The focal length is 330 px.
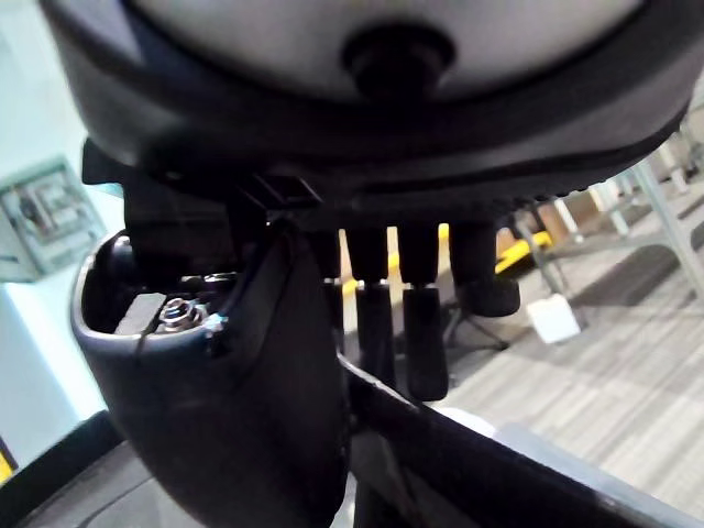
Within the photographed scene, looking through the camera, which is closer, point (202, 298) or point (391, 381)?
point (202, 298)

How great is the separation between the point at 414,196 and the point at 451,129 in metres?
0.017

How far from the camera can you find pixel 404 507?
7.2 centimetres

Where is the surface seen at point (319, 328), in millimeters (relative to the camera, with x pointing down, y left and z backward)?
(13, 9, -75)

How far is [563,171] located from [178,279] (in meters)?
0.076

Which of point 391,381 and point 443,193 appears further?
point 391,381

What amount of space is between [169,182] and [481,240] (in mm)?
101

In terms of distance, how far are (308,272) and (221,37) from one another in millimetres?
44

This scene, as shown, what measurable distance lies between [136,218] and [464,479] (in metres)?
0.080

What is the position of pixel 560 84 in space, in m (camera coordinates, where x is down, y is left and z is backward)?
(-0.027, -0.030, -0.048)

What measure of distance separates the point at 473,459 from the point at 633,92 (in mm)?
67

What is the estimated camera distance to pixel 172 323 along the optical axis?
0.054 metres

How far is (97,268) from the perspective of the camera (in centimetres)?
6.5

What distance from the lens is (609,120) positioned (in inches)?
2.07

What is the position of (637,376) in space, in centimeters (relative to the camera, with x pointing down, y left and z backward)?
(38.9, -100.1, -118.5)

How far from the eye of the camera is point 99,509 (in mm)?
142

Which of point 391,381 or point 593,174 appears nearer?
point 593,174

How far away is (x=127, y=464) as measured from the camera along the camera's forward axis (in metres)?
0.150

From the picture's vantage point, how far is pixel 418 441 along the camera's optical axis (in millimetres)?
71

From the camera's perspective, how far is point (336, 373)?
78 mm

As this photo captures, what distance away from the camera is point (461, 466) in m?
0.064
